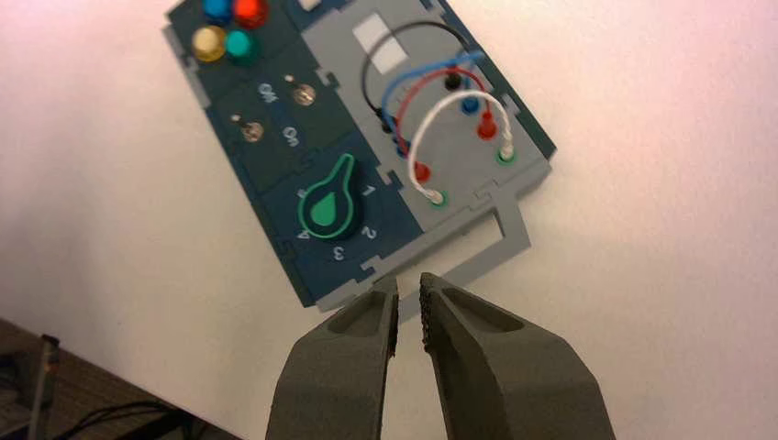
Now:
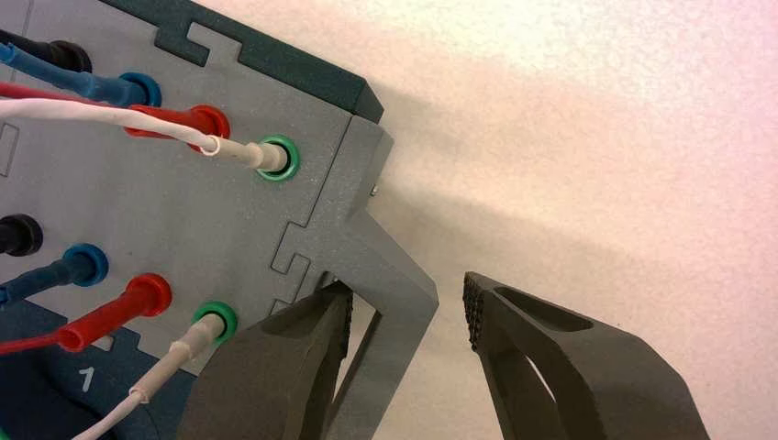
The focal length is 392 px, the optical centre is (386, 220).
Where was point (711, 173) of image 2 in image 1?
[568, 46]
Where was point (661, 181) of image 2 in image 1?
[541, 55]
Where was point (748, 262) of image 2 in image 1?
[603, 89]
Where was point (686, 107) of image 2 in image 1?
[546, 17]
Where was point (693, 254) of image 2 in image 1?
[569, 90]
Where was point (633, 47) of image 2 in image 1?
out of view
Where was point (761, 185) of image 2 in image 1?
[598, 47]
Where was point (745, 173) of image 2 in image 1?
[587, 43]
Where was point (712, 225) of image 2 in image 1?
[576, 72]
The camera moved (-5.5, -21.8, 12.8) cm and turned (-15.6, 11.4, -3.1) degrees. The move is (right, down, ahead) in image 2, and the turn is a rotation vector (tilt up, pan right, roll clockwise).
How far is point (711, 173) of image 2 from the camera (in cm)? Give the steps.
Same point in image 1: (568, 46)
Lens distortion: small
Corrected for the turn = (568, 46) rotated by (15.6, -11.4, 3.1) degrees = (515, -72)
Shift in y = -72 - 173 = -245 px
Pixels from centre = -72 - 220 = -292 px
Depth = (focal length * move down - pixels from centre * move ahead) / shift = (392 * (-21.8) - (-292) * 12.8) / (-245) = (-8545.6 - (-3737.6)) / (-245) = -4808 / (-245) = 19.6 cm
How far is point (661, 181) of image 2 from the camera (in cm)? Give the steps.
Same point in image 1: (541, 55)
Lens distortion: small
Corrected for the turn = (541, 55) rotated by (15.6, -11.4, 3.1) degrees = (486, -66)
Shift in y = -66 - 181 = -247 px
Pixels from centre = -66 - 220 = -286 px
Depth = (focal length * move down - pixels from centre * move ahead) / shift = (392 * (-21.8) - (-286) * 12.8) / (-247) = (-8545.6 - (-3660.8)) / (-247) = -4884.8 / (-247) = 19.8 cm
